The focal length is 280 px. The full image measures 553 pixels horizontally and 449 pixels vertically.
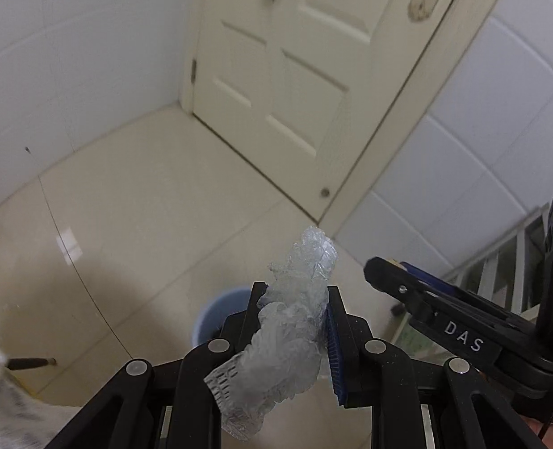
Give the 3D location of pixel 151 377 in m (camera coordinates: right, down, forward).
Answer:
(-0.036, 0.043, 0.064)

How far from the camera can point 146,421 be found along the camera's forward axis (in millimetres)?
52

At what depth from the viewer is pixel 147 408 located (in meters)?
0.055

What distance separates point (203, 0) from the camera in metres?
0.520

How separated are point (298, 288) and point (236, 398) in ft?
0.169

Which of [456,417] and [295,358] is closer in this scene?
[456,417]

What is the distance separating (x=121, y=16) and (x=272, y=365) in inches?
29.09

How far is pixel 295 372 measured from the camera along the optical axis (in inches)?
3.14

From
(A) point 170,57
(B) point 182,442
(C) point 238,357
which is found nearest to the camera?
(B) point 182,442

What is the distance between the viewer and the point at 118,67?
0.541 m

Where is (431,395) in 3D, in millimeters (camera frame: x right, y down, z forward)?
(43, 49, 59)

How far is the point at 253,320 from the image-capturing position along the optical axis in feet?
0.304

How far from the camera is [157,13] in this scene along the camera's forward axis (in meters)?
0.486

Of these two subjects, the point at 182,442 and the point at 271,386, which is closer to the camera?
the point at 182,442

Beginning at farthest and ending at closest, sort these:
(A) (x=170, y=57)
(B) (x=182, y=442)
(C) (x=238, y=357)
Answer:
(A) (x=170, y=57) → (C) (x=238, y=357) → (B) (x=182, y=442)

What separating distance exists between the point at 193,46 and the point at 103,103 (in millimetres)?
287

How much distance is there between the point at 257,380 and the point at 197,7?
0.778 metres

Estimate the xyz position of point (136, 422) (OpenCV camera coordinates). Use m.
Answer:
(-0.034, 0.047, 0.047)

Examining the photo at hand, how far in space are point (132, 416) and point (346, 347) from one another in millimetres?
64

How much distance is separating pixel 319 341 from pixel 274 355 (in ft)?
0.073

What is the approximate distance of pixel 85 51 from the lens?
1.485 ft

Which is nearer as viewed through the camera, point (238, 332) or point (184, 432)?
point (184, 432)

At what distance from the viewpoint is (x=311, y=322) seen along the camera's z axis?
0.094m
